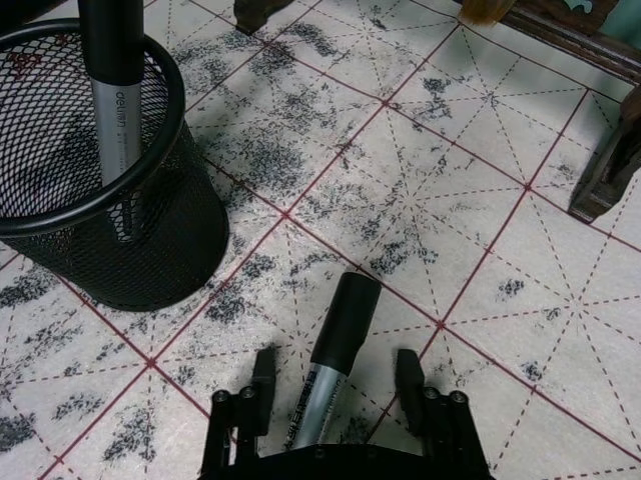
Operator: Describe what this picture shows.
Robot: A robot gripper's black jaws are on either side of a silver and black marker above ink-smudged paper with a red grid, near a black mesh cup holding another marker.
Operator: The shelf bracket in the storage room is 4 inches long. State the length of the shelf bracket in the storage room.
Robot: 4 inches
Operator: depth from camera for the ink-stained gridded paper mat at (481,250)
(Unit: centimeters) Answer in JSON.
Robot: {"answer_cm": 20.7}
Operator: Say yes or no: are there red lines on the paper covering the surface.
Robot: yes
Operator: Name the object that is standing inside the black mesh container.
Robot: a marker with a black cap
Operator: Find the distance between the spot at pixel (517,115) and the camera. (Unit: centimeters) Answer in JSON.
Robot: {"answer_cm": 24.5}
